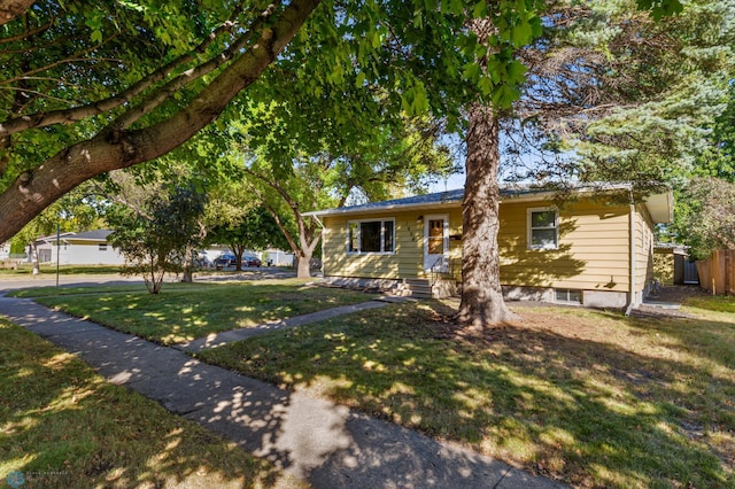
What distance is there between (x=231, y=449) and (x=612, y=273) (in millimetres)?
10024

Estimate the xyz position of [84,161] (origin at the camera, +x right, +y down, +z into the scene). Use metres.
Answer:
(-1.84, -0.54, 2.27)

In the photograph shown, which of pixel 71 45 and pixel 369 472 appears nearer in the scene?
pixel 369 472

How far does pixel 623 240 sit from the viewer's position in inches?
362

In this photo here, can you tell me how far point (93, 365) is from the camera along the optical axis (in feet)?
15.5

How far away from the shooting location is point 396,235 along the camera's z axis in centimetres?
1315

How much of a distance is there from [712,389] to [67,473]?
246 inches

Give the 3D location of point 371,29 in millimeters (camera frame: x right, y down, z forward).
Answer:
(29, -1577, 2561)

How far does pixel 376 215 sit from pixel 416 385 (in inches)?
398

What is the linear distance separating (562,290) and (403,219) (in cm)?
565

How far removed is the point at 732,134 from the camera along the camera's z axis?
927 inches

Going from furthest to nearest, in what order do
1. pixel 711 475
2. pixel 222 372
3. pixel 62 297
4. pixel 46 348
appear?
pixel 62 297, pixel 46 348, pixel 222 372, pixel 711 475

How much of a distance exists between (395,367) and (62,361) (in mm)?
4603

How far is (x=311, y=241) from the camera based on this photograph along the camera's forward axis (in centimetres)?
2181

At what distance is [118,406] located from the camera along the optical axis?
3.48m

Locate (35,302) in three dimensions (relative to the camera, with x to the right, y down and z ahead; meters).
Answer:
(-9.60, 1.68, 10.10)

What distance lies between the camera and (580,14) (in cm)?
605

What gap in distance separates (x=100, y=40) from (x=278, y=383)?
4531 mm

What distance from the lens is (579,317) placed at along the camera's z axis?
779 centimetres

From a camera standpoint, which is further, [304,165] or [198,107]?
[304,165]

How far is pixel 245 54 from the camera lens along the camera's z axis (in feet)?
8.50

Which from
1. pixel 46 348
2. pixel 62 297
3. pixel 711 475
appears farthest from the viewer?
pixel 62 297

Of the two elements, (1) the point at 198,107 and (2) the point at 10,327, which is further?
(2) the point at 10,327
